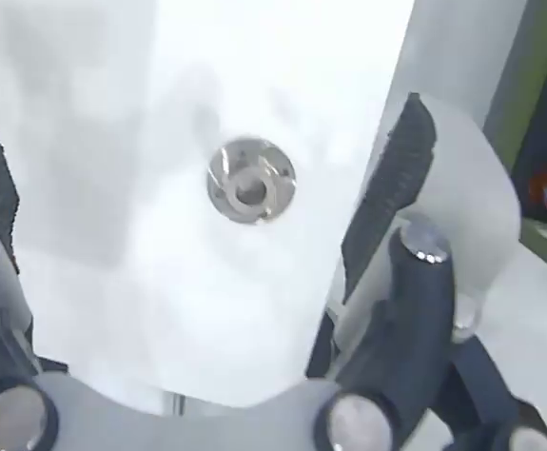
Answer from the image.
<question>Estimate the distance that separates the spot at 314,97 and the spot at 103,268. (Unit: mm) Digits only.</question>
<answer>186</answer>
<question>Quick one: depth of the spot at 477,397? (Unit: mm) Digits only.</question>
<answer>90</answer>
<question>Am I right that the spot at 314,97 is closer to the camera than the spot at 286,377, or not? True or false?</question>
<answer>true</answer>
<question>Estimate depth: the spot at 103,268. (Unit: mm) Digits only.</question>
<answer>322</answer>
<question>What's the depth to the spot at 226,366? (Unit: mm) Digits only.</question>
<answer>356</answer>
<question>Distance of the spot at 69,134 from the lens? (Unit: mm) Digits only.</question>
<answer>281</answer>
